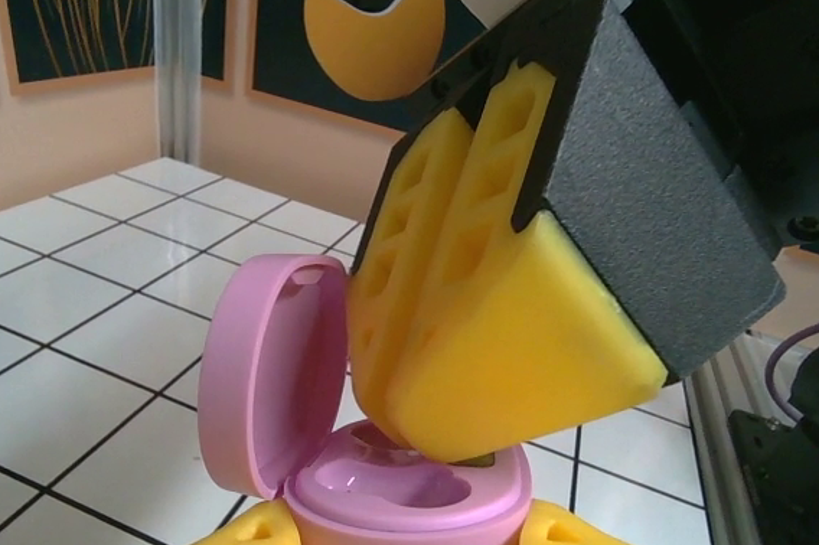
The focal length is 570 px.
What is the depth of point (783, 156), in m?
0.103
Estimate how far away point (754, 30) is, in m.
0.094
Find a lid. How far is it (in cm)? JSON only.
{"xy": [276, 348], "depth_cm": 9.8}
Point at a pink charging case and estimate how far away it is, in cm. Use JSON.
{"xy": [407, 535], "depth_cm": 7.5}
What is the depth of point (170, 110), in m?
0.776
